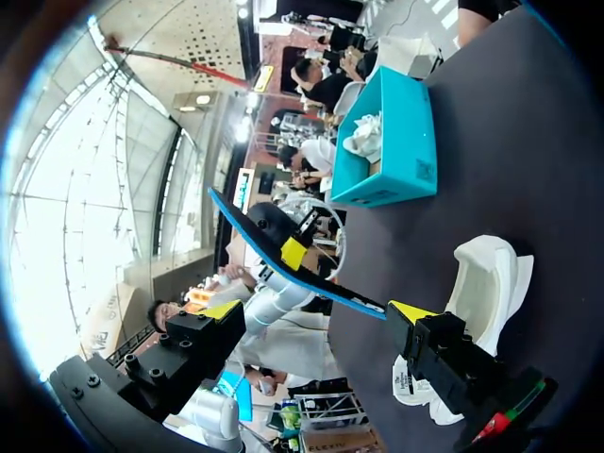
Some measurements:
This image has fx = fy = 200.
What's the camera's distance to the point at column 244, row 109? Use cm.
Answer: Roughly 556.9 cm
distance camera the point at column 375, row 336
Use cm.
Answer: Roughly 50.1 cm
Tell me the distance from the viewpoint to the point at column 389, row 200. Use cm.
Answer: Roughly 50.3 cm
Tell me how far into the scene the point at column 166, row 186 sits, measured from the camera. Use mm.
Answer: Roughly 4795 mm
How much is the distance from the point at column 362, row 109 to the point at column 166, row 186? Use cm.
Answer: Roughly 650.4 cm
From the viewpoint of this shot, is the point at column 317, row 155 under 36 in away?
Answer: Nope
